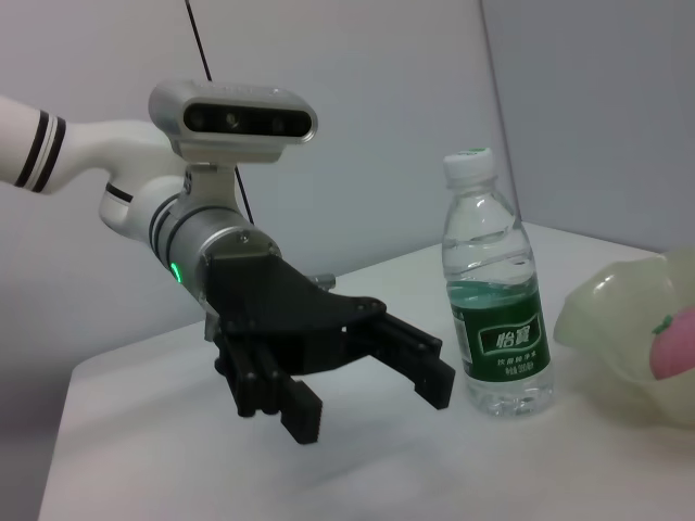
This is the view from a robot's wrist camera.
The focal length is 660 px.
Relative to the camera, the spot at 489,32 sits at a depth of 83.5 cm.
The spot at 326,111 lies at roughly 81.8 cm from the camera.
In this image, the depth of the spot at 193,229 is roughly 37.8 cm.
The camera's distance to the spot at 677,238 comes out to 64.4 cm.
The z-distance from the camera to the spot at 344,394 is 53.3 cm.
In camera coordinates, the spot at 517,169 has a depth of 87.3 cm.
